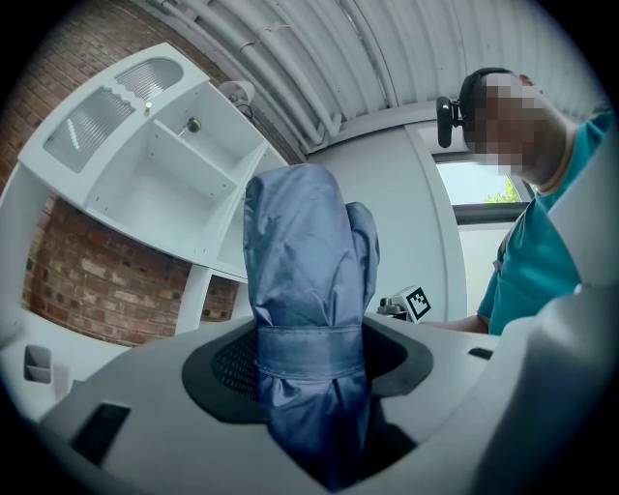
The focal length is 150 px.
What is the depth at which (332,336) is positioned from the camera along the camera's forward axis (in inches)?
3.16

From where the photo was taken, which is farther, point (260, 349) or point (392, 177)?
point (392, 177)

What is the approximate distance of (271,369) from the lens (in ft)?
0.255

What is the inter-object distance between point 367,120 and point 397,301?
1.609 metres

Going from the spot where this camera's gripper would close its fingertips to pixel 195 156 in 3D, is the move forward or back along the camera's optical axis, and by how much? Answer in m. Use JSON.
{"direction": "forward", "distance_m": 0.262}

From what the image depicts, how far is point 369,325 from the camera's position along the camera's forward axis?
0.288 ft

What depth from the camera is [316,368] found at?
74 millimetres

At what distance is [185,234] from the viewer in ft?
1.710

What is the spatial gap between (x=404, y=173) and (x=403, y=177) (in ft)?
0.129

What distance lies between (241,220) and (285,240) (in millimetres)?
785

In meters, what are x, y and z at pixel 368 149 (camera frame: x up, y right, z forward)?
(0.873, 0.533, 1.113)

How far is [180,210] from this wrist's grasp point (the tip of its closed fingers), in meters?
0.717

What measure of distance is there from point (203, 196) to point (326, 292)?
2.498 feet

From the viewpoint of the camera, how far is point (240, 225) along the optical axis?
0.770 metres

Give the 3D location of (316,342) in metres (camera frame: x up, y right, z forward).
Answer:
(-0.058, 0.004, 0.079)

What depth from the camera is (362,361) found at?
8.5 centimetres

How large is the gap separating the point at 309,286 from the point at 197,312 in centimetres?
48.7

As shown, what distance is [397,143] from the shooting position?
3.193ft

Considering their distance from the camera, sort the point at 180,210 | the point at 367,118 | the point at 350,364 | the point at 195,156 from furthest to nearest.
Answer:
the point at 367,118
the point at 180,210
the point at 195,156
the point at 350,364

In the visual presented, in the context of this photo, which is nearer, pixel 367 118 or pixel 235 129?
pixel 235 129

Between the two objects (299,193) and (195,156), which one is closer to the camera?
(299,193)

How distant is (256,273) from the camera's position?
0.310 feet

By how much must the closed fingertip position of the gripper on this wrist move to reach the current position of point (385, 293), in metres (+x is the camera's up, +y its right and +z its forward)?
(-0.181, 0.373, 0.556)

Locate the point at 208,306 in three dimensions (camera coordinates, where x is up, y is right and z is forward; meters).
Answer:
(-0.318, -0.530, 0.649)

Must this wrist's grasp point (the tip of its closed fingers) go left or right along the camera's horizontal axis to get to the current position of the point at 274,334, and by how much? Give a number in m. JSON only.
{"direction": "left", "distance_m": 0.030}

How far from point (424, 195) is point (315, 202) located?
971mm

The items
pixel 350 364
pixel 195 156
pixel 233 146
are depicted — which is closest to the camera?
pixel 350 364
